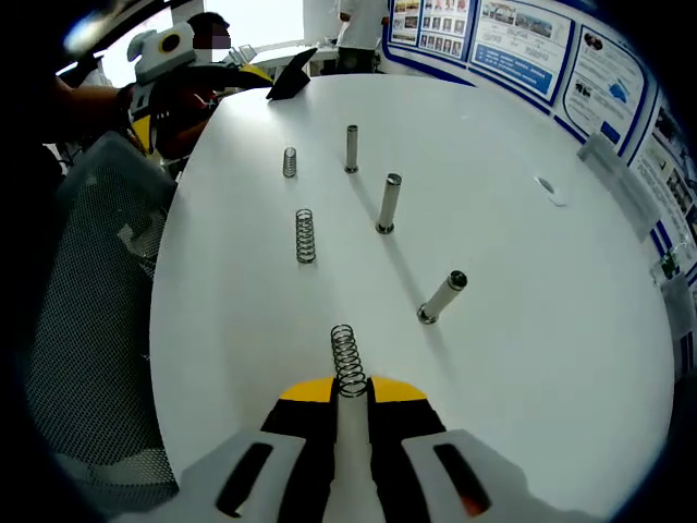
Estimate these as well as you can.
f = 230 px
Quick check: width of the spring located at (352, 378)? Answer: approx. 1.8 cm
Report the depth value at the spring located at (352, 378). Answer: approx. 14.2 cm
